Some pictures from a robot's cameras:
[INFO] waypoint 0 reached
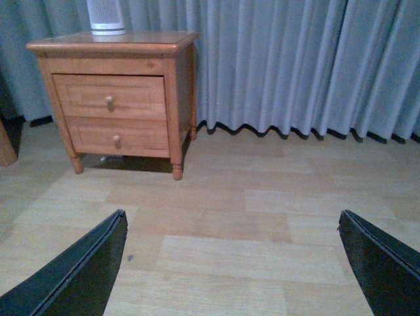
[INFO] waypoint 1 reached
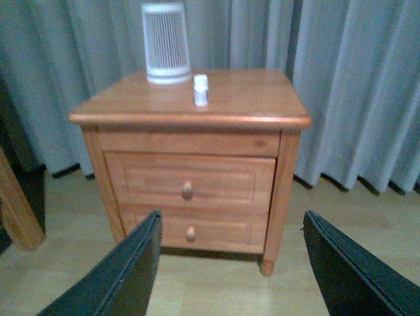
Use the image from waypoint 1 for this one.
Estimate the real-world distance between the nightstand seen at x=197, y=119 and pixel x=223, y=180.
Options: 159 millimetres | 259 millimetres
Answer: 159 millimetres
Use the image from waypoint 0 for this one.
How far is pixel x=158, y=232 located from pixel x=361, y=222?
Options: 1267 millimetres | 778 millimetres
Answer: 778 millimetres
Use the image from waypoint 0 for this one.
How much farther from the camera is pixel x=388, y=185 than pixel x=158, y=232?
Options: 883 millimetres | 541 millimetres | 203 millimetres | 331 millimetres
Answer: 203 millimetres
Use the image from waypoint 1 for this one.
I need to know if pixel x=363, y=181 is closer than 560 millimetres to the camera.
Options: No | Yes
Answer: No
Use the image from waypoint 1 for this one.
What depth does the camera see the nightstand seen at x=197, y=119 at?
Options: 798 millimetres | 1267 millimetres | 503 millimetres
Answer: 503 millimetres
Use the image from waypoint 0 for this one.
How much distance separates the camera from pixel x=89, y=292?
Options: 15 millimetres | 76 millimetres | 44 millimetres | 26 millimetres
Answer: 76 millimetres
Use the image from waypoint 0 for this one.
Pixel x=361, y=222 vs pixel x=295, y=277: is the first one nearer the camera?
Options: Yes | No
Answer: Yes
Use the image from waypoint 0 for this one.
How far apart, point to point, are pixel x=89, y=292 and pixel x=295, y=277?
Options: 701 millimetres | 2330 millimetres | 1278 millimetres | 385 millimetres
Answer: 701 millimetres
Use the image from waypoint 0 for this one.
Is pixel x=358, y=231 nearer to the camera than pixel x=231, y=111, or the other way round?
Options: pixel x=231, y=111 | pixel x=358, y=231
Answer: pixel x=358, y=231
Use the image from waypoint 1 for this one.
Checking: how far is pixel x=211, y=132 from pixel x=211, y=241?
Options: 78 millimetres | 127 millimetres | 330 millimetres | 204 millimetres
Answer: 330 millimetres
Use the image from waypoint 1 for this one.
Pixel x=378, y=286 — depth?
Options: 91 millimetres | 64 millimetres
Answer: 64 millimetres
